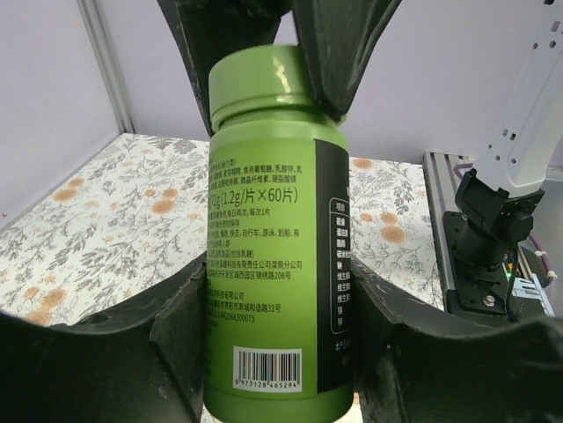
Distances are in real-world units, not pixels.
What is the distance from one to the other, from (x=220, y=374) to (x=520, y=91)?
403 millimetres

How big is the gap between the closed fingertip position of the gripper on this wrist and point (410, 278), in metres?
0.397

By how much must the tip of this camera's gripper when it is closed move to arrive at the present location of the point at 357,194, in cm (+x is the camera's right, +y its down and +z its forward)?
(14.3, -5.8, 49.7)

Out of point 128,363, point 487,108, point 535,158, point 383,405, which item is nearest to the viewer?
point 128,363

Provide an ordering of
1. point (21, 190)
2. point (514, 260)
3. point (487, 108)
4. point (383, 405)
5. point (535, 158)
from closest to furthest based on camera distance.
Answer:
point (383, 405)
point (535, 158)
point (514, 260)
point (21, 190)
point (487, 108)

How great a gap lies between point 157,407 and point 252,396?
2.8 cm

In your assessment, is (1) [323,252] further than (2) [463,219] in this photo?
No

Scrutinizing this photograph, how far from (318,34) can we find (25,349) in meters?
0.094

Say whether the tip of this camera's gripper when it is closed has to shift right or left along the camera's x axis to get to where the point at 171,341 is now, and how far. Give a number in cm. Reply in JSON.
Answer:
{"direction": "left", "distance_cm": 2.5}

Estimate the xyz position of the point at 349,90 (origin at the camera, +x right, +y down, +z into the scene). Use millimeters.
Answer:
(20, -37, 103)

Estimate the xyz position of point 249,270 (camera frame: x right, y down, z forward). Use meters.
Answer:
(-0.009, 0.016, 0.097)

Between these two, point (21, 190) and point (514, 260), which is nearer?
point (514, 260)

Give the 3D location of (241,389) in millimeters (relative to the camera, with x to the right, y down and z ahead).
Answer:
(-12, 49, 96)

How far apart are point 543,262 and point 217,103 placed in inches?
22.83

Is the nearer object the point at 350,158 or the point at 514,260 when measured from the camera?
the point at 514,260

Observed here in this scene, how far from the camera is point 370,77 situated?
0.691 metres

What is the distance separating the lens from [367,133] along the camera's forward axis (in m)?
0.764

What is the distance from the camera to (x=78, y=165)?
0.739m

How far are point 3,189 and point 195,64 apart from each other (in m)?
0.648

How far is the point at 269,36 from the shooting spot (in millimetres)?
164

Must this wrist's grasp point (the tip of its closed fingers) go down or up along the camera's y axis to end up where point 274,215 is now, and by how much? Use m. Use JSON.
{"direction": "up", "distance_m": 0.019}

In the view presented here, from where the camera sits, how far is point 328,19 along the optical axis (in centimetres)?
9.5

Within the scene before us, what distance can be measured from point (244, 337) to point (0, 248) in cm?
63.0

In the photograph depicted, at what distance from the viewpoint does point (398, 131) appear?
29.41 inches

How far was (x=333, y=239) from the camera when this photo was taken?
4.02 inches

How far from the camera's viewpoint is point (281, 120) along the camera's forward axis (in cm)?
10.0

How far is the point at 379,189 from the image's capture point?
2.167 ft
